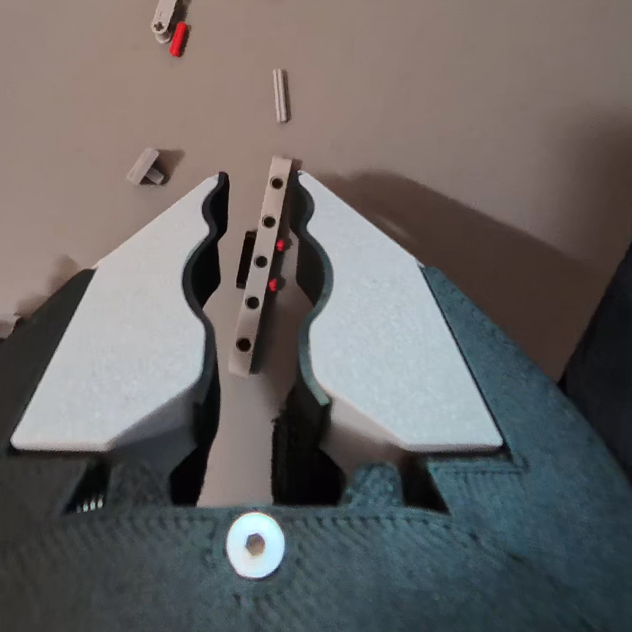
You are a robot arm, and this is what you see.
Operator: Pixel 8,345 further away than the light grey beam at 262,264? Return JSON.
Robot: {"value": false}
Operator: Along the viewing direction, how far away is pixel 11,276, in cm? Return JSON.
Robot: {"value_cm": 18.1}
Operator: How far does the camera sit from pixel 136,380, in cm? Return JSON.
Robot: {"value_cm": 7.2}
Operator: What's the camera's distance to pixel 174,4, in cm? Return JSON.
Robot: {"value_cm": 17.5}
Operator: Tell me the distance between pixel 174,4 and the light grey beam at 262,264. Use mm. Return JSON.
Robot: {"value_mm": 123}
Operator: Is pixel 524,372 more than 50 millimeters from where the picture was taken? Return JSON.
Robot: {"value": true}
